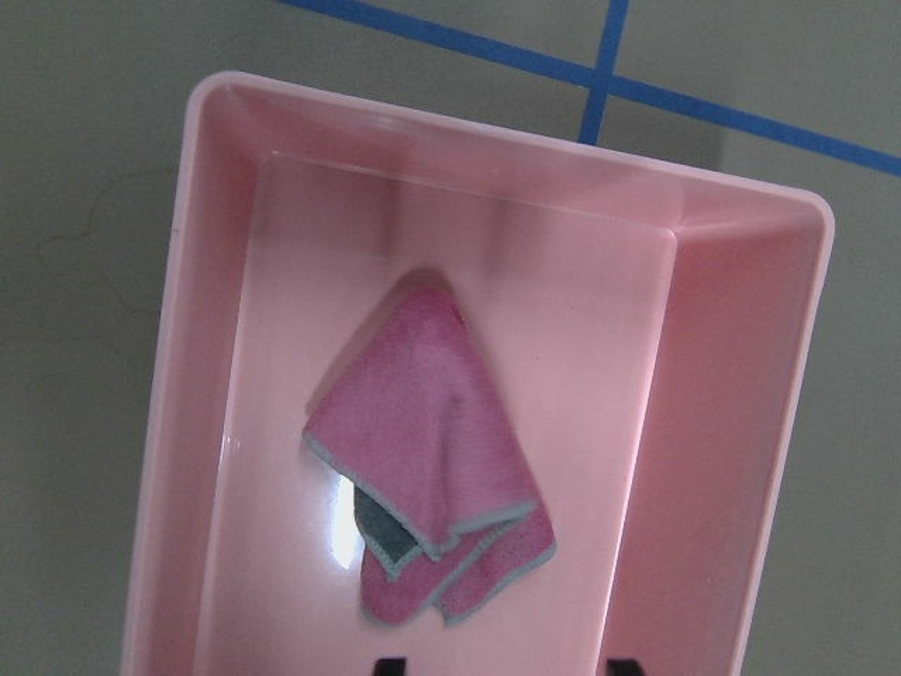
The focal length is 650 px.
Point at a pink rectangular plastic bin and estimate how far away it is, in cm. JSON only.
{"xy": [637, 295], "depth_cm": 35.3}
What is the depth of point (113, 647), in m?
0.33
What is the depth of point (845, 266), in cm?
37.6
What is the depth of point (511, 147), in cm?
24.3
